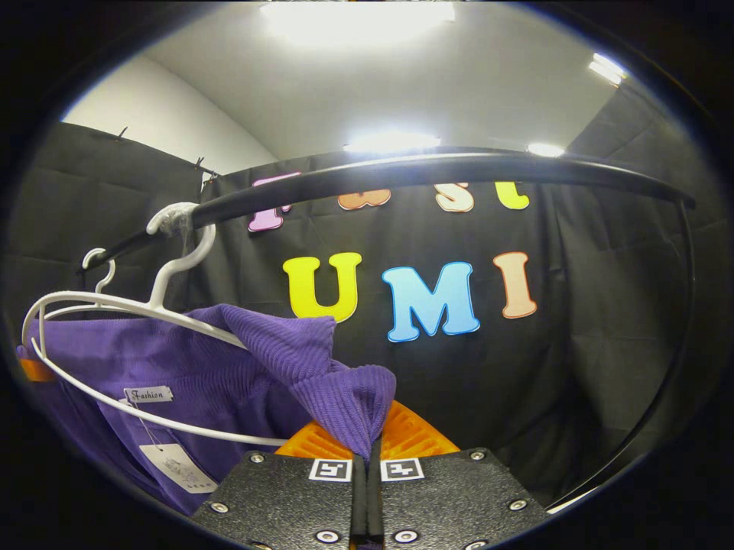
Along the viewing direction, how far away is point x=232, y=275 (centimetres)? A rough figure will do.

100 cm

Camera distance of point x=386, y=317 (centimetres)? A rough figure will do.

93 cm

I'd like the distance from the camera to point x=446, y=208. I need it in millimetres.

1022 mm

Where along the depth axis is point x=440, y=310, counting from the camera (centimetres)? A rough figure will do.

92 cm

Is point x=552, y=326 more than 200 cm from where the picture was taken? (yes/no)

No

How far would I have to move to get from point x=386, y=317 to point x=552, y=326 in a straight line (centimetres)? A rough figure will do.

77 cm

